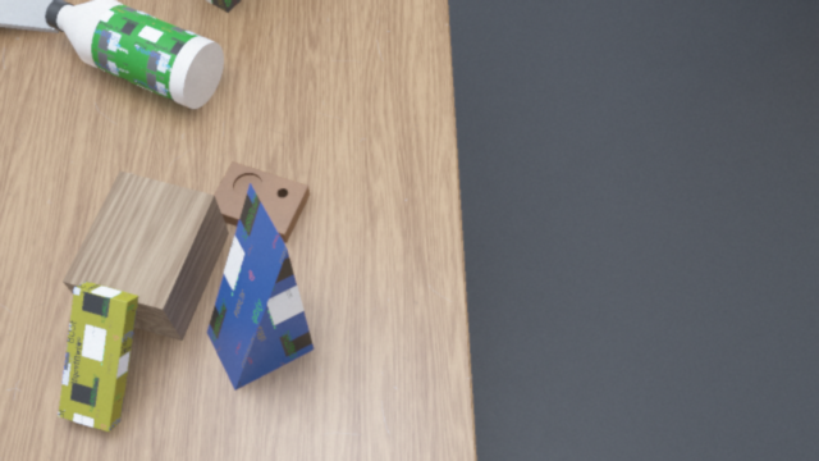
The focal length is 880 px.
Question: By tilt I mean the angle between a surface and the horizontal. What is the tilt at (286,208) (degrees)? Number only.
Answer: 0

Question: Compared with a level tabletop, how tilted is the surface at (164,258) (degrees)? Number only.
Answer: 0

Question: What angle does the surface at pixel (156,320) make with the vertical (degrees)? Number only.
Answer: 0

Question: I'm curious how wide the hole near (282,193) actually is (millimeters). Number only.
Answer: 11

